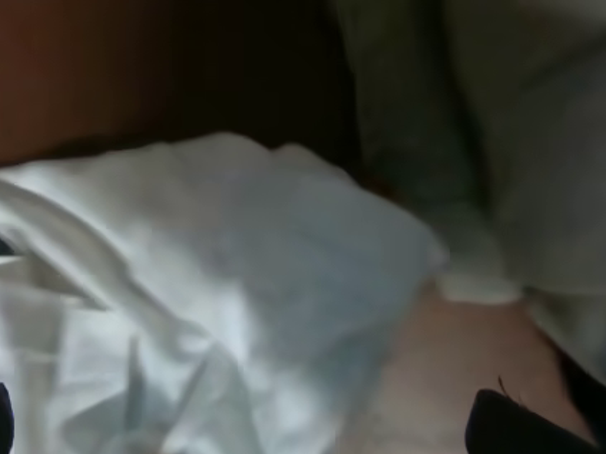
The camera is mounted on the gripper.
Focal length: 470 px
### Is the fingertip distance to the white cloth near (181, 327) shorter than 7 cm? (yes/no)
yes

